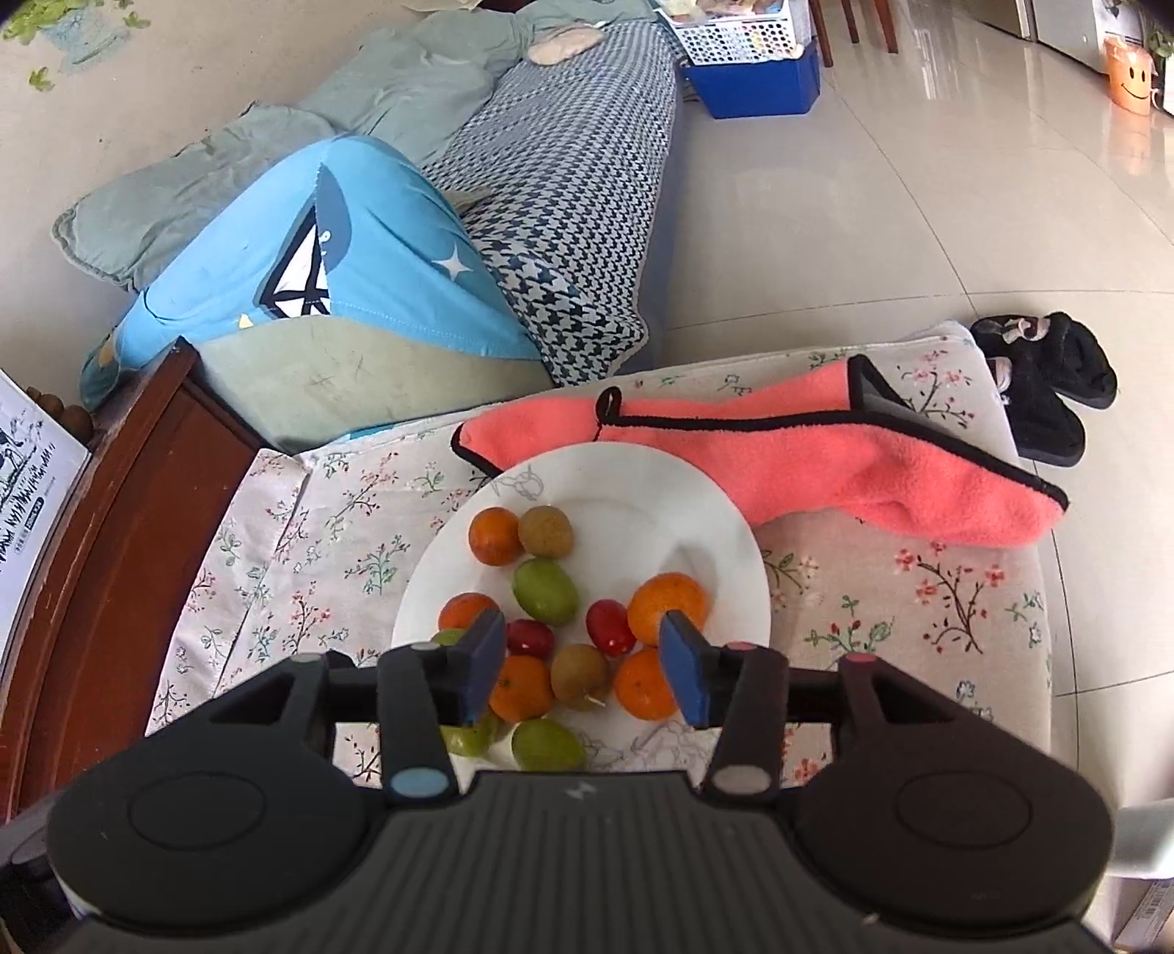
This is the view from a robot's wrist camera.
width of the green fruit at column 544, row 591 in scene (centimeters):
3.5
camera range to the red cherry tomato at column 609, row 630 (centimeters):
22.9
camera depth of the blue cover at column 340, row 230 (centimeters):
29.9
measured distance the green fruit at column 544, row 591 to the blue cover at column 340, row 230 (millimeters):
260
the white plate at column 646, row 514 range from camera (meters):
0.266
